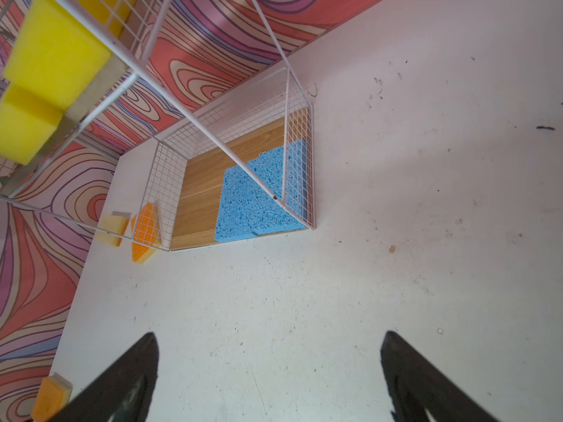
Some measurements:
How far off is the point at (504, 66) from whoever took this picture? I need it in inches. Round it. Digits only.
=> 11
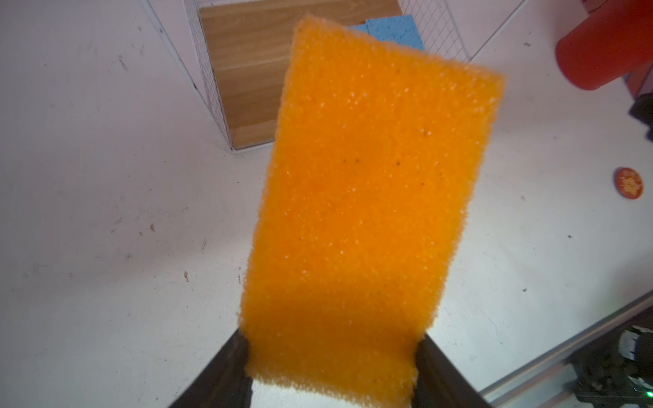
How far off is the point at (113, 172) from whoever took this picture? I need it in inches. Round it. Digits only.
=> 10
